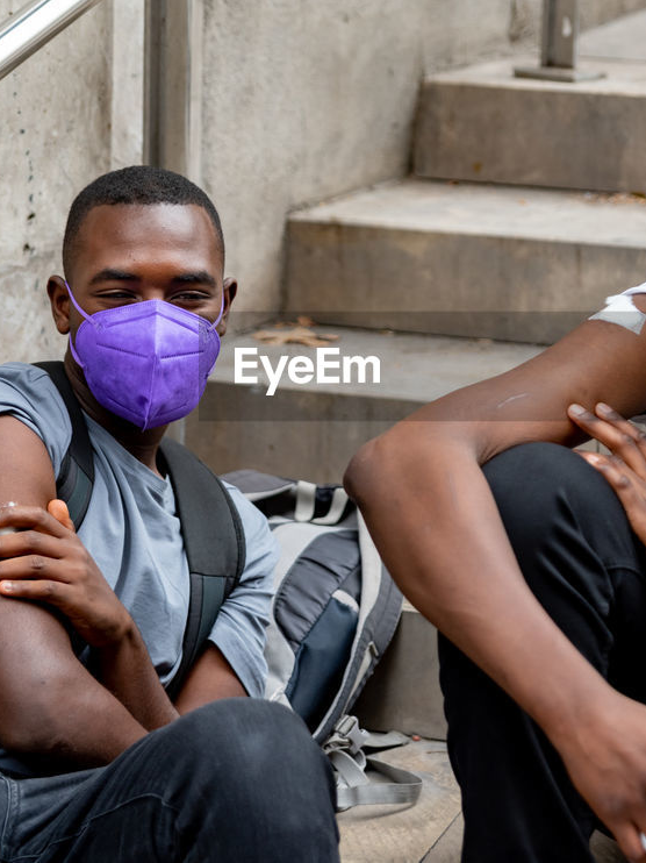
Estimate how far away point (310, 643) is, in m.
3.256
